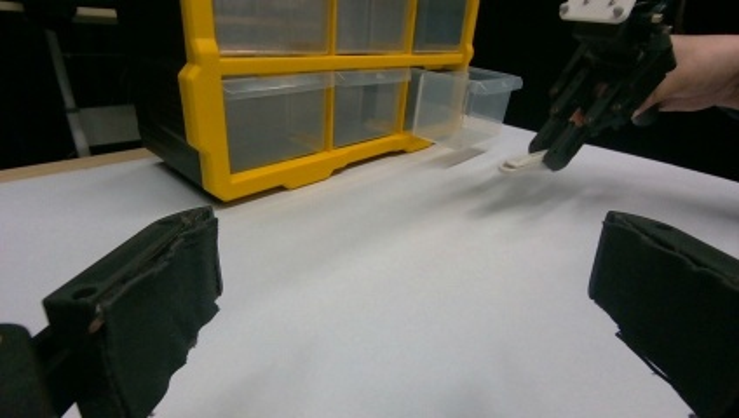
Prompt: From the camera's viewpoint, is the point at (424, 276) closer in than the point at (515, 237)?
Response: Yes.

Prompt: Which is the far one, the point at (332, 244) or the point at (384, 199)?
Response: The point at (384, 199).

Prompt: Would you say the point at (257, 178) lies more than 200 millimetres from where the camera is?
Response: Yes.

